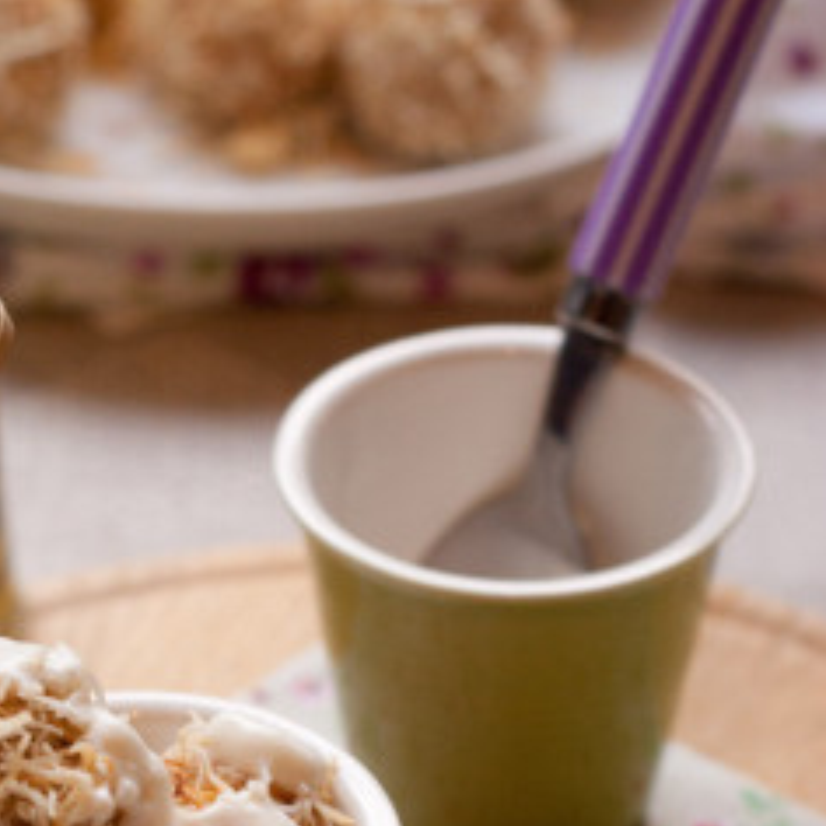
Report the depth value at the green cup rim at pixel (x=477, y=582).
19.9 inches.
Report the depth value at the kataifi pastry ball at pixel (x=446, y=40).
27.2 inches.
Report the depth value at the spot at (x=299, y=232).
27.2 inches.
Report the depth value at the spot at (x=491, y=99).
27.4 inches.
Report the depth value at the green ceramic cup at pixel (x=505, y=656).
20.1 inches.
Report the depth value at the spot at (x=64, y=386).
27.5 inches.
